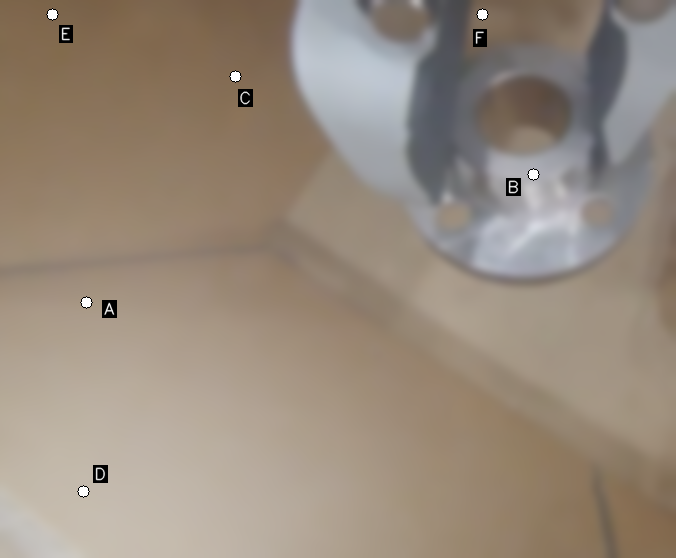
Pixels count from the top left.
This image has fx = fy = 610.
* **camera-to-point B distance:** 12 cm
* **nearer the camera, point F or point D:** point D
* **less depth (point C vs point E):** point E
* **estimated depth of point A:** 14 cm
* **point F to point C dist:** 11 cm
